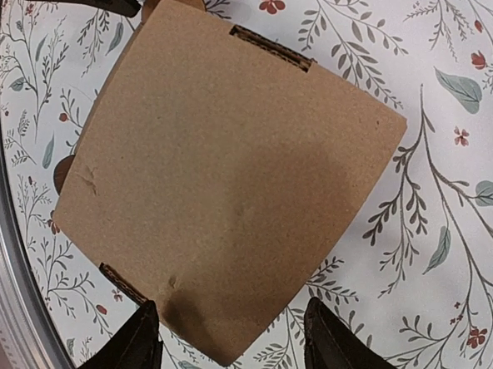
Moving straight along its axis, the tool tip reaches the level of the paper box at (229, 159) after two centimetres.
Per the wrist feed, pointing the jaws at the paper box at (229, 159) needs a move up.
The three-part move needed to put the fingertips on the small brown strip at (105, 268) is five centimetres left, zero centimetres up and two centimetres forward.
